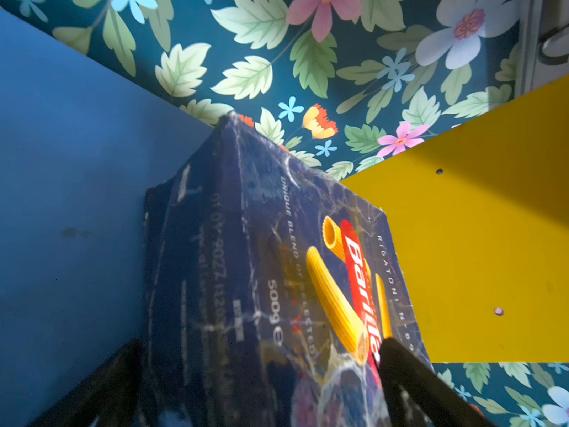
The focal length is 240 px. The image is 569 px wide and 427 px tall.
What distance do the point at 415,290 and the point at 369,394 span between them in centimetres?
17.5

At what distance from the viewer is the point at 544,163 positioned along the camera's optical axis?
22.0cm

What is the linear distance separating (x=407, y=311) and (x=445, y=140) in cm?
17.6

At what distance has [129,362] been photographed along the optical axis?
0.072 m

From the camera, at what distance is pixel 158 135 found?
140mm

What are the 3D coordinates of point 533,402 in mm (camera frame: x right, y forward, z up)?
(540, 569, -386)

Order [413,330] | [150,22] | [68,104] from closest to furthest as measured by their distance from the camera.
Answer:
[68,104] < [413,330] < [150,22]

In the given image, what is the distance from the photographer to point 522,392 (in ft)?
1.899

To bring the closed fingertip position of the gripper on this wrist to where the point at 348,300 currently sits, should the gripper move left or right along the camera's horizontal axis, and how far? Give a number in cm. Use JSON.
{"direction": "right", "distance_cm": 3.9}

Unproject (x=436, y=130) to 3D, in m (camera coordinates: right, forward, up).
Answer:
(0.225, 0.380, 0.115)

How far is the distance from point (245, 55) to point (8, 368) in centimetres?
27.7

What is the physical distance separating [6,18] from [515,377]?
918 mm

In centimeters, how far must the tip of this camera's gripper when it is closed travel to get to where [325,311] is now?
3.0

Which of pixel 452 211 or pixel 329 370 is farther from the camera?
pixel 452 211

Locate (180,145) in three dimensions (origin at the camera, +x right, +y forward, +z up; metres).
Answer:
(-0.069, 0.152, 0.042)

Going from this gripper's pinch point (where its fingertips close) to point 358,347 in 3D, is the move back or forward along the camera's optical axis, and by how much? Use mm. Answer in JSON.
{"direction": "forward", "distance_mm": 20}

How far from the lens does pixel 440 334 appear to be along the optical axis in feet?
0.779

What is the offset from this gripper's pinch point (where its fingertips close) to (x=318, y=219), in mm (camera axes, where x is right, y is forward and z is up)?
(25, 28, 49)

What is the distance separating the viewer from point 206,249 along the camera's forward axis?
7.7 cm

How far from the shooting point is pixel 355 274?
0.136 m

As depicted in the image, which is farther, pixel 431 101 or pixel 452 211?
pixel 431 101

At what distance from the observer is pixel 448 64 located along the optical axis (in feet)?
0.962

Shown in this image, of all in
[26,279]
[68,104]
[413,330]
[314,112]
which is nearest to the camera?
[26,279]

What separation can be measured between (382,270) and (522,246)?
13.6cm

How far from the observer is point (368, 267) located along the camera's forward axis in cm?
15.6

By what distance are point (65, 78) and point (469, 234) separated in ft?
1.038

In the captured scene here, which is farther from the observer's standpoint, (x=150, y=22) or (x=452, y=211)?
(x=452, y=211)
